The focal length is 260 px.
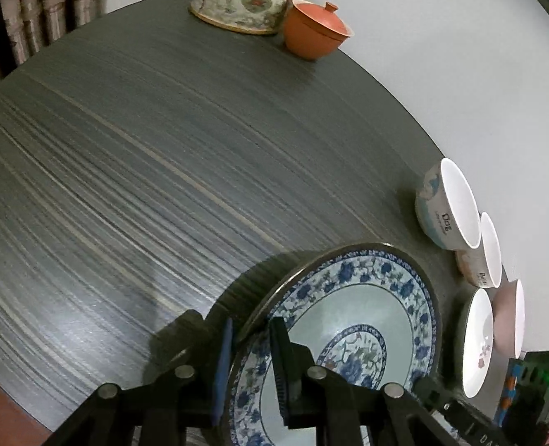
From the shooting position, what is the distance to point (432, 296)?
0.185m

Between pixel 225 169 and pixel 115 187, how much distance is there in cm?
8.2

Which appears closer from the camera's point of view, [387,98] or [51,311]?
[51,311]

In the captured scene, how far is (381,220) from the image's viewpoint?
0.253 metres

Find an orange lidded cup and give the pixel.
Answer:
(315, 32)

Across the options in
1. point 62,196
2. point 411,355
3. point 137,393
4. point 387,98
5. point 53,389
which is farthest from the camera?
point 387,98

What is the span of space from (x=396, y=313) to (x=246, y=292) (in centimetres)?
12.0

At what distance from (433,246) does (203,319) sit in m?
0.300

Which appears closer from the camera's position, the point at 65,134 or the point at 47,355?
the point at 47,355

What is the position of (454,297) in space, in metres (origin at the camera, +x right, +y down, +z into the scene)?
(0.267, 0.098, 0.294)

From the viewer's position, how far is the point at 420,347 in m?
0.181

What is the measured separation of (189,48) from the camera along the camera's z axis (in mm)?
222

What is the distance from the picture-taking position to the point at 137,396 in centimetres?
5.7

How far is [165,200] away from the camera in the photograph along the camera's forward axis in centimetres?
16.1

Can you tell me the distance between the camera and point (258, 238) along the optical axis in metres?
0.183

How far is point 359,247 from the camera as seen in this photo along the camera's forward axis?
0.161m

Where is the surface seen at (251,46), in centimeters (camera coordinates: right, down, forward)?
(-2.2, -22.4, 26.6)

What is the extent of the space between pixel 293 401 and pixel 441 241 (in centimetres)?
27.3

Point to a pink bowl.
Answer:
[509,313]

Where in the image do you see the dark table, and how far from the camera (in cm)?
[131, 177], 15.5 cm
